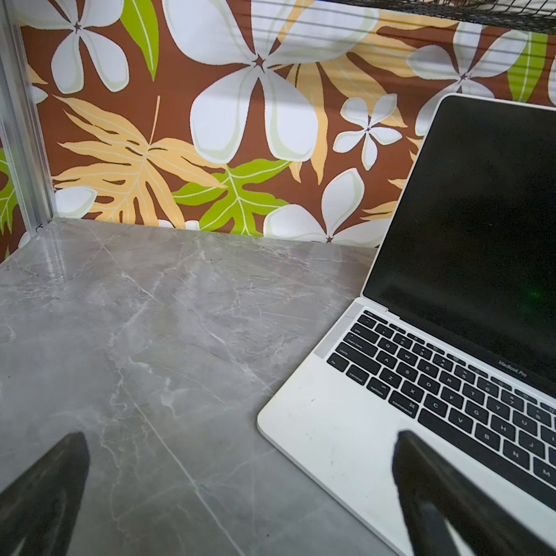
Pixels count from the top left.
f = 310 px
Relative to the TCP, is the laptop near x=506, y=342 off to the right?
Yes
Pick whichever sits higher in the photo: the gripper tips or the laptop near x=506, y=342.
The laptop near x=506, y=342
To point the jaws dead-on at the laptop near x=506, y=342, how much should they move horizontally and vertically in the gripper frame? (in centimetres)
right by 25.7 / down by 10.0
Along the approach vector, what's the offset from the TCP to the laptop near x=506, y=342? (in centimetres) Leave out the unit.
17.5
